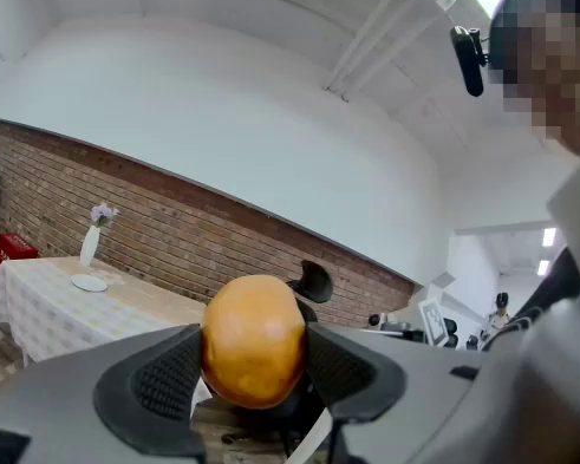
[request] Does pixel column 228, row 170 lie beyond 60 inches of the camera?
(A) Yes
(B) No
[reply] (B) No
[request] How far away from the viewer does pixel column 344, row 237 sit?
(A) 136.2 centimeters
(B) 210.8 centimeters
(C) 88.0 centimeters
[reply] (A) 136.2 centimeters
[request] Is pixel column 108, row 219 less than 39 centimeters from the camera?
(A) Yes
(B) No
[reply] (B) No
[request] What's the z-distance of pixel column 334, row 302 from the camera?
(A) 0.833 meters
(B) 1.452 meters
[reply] (B) 1.452 meters
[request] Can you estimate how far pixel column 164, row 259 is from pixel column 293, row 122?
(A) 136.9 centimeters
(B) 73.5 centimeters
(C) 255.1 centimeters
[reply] (A) 136.9 centimeters
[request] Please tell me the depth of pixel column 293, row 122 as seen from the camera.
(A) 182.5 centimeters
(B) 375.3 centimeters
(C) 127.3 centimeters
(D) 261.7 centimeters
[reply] (C) 127.3 centimeters
